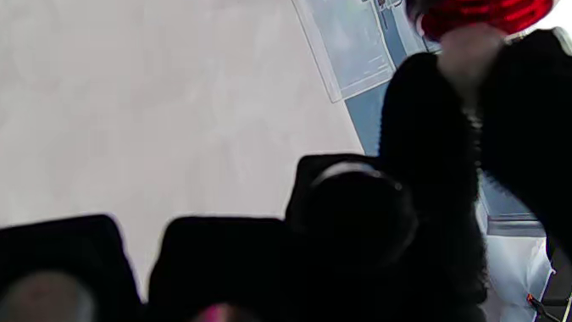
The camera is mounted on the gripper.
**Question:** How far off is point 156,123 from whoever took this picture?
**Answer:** Somewhere near 60.6 cm.

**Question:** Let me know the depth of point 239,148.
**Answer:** Estimated at 68.9 cm.

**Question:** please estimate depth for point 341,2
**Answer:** Point 341,2 sits about 87.6 cm away.

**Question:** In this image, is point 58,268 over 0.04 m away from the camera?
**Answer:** yes

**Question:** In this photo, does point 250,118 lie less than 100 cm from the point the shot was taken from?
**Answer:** yes

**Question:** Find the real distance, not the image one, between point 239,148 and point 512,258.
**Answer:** The distance is about 83.8 cm.

